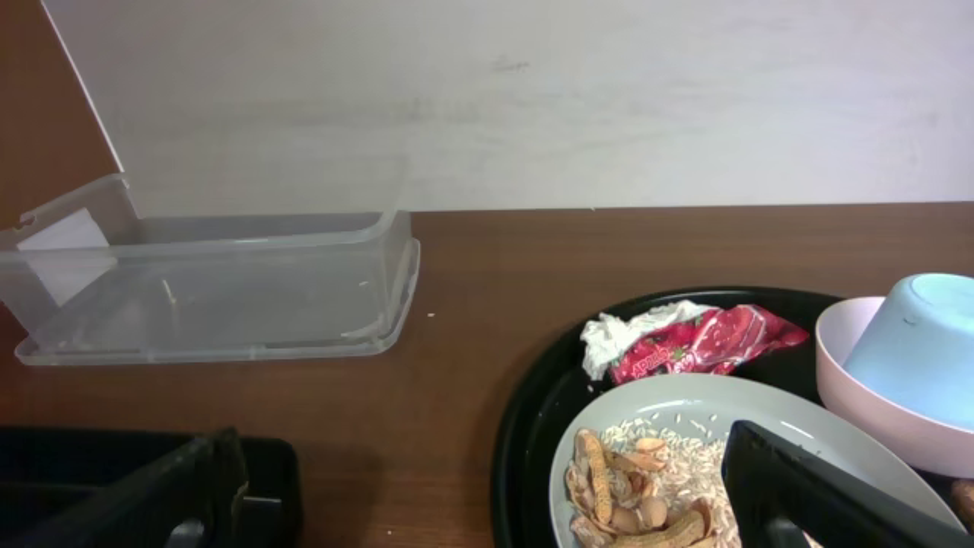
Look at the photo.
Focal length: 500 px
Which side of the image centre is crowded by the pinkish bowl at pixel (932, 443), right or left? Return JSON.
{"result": "right"}

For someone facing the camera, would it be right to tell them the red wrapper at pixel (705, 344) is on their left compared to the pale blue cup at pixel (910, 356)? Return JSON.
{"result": "no"}

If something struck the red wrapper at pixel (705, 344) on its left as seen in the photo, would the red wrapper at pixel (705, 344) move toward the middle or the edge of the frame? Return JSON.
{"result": "the edge"}

